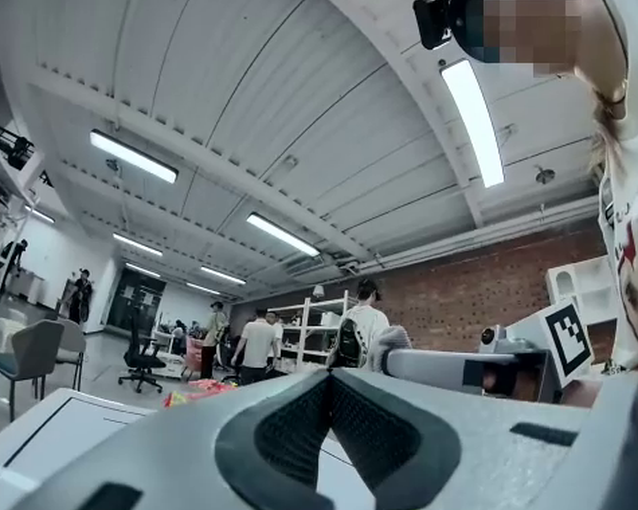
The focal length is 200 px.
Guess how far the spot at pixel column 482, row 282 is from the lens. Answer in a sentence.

From the lens, the spot at pixel column 482, row 282 is about 89.8 in away.

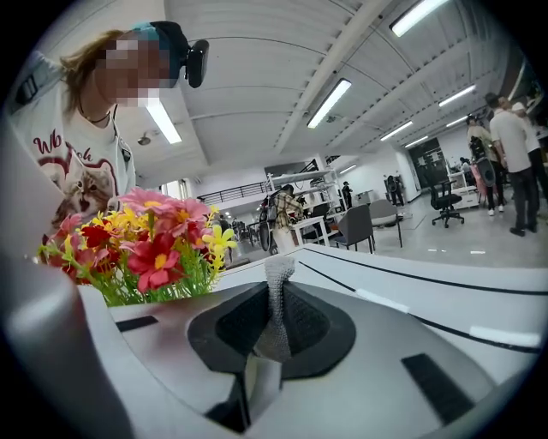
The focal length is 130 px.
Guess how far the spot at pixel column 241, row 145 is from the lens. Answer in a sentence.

From the lens, the spot at pixel column 241, row 145 is about 116.7 in away.

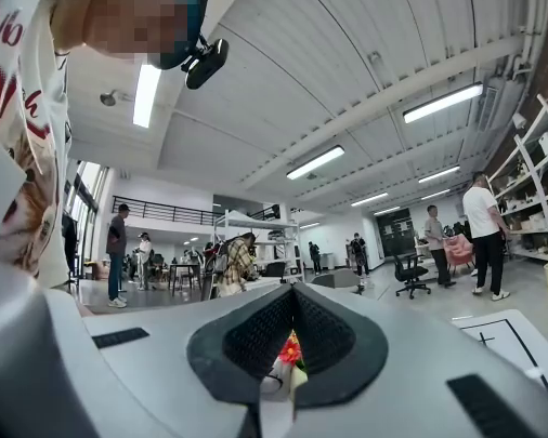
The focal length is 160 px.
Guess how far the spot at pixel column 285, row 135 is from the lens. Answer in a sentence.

From the lens, the spot at pixel column 285, row 135 is about 98.3 in away.

